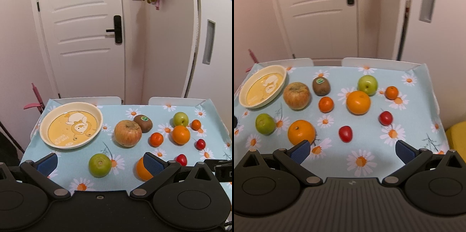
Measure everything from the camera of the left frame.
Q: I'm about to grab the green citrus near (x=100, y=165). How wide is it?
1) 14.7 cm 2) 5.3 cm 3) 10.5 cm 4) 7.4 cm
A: 2)
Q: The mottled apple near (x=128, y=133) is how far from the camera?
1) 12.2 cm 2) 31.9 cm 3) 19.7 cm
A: 2)
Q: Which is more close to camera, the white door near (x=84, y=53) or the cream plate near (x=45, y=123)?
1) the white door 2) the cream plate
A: 2)
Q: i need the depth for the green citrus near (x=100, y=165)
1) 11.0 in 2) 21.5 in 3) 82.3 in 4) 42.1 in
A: 1)
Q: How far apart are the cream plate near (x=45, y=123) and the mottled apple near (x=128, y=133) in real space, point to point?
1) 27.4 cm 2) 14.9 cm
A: 1)
